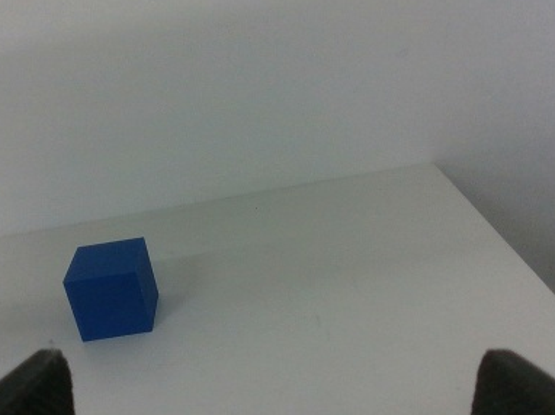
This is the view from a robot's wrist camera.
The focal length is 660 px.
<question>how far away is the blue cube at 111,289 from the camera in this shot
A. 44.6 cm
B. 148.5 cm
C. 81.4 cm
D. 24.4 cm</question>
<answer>A</answer>
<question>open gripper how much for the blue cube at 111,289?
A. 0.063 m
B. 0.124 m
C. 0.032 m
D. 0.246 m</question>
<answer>A</answer>
